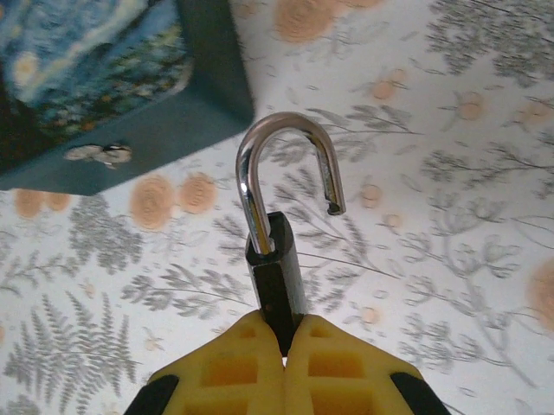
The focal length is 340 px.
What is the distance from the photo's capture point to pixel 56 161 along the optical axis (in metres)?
0.194

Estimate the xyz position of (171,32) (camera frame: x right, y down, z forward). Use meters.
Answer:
(-0.052, -0.084, 0.161)

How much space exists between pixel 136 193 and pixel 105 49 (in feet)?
0.370

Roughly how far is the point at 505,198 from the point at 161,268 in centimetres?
22.1

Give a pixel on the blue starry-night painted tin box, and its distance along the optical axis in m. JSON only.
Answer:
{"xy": [112, 86], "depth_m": 0.174}

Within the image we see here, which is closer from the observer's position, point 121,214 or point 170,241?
point 170,241

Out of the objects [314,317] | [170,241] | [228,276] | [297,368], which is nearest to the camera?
[297,368]

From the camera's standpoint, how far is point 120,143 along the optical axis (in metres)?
0.196

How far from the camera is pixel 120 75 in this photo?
17.2 cm

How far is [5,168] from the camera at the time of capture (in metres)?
0.202

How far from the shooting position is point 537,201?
0.163m

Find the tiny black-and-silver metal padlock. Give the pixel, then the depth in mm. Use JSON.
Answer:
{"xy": [275, 259], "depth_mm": 84}

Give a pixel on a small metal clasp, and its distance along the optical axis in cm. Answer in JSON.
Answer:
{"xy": [99, 154], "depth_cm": 20.2}

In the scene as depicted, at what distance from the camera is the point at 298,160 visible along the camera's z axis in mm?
213

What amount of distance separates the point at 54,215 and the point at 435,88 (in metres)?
0.314

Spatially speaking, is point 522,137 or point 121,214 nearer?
point 522,137

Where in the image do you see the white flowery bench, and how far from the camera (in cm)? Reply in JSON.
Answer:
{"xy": [450, 285], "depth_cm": 17.5}

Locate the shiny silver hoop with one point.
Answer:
(285,160)

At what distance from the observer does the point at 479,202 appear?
0.173m

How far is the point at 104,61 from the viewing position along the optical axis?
0.177 meters

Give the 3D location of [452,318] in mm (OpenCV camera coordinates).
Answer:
(90, 58, 174)

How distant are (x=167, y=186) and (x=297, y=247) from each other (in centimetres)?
11.1
